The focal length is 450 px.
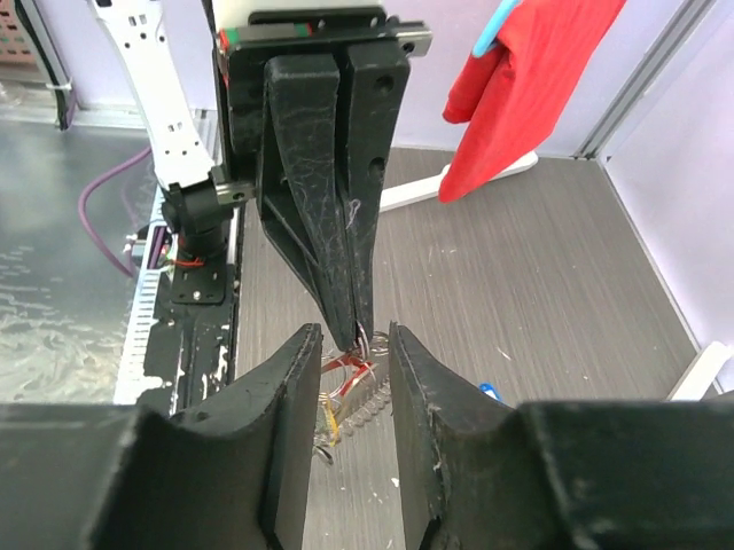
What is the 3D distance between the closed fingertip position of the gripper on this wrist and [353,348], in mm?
56

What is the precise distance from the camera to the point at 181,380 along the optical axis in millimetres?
553

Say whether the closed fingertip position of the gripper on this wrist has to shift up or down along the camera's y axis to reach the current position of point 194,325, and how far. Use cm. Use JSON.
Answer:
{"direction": "down", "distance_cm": 4.3}

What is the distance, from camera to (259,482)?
61mm

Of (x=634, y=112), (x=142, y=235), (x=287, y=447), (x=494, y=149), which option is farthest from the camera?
(x=634, y=112)

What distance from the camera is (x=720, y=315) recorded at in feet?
2.251

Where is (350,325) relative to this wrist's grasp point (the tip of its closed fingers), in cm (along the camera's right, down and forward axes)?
(-0.2, 0.2, 4.9)

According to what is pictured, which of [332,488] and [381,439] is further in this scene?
[381,439]

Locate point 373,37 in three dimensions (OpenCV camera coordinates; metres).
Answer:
(0.004, -0.084, 0.154)

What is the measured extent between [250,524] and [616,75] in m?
1.002

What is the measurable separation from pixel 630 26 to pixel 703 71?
0.455ft

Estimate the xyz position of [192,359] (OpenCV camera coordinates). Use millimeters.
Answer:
(-214, 101, 570)

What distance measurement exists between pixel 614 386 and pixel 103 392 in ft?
2.231

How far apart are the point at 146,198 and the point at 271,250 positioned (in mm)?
215

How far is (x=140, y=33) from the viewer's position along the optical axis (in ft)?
1.442

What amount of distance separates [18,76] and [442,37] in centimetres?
72.7

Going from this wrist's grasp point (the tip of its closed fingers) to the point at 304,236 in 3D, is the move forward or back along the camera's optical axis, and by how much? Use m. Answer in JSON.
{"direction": "forward", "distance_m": 0.052}

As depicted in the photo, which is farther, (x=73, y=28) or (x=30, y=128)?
(x=30, y=128)

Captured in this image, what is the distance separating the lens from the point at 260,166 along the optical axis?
188 mm

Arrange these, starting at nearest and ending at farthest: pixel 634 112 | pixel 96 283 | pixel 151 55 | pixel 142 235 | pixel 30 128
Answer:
pixel 151 55 < pixel 96 283 < pixel 142 235 < pixel 30 128 < pixel 634 112

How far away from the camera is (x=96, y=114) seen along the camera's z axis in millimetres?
775

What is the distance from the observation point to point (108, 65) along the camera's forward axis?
28.54 inches

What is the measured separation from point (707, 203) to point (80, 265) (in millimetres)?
949

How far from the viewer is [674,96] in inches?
30.39

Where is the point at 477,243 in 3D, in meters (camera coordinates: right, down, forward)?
(0.195, -0.061, 0.754)

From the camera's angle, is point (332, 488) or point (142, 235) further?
point (142, 235)

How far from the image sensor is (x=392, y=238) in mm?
730
